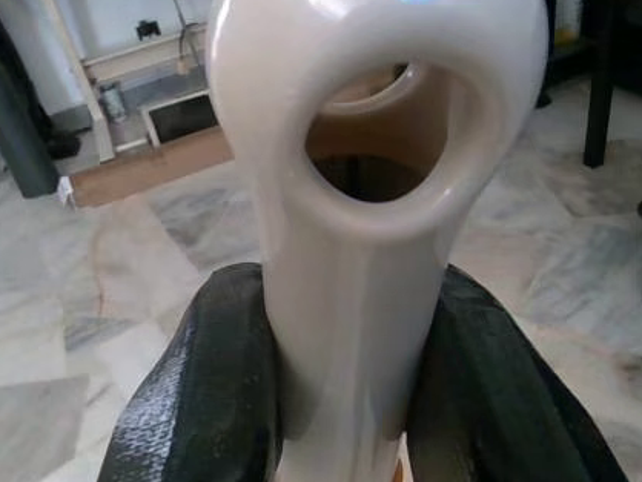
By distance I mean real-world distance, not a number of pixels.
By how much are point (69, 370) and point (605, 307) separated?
41.10 inches

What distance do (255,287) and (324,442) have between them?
24 millimetres

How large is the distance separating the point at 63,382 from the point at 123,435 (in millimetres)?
1281

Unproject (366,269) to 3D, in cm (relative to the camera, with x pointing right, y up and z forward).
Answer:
(0.5, -0.3, 6.4)

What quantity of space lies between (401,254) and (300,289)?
0.01 metres

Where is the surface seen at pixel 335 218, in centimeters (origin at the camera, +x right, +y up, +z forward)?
(0.1, 0.2, 6.1)

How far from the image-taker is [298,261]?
65 millimetres

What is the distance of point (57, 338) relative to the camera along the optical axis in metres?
1.33

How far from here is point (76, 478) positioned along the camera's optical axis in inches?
40.77

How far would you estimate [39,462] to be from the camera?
1.07 m

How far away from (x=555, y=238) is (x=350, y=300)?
4.466 ft

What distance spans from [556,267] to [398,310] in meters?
1.28

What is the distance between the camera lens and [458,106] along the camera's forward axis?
63 millimetres

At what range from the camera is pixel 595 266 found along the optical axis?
1253 millimetres

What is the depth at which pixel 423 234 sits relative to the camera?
0.06 m

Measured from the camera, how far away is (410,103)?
66 mm

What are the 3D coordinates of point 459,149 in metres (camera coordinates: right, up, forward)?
(0.014, 0.009, 0.064)

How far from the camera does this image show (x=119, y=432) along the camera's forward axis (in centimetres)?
6.4
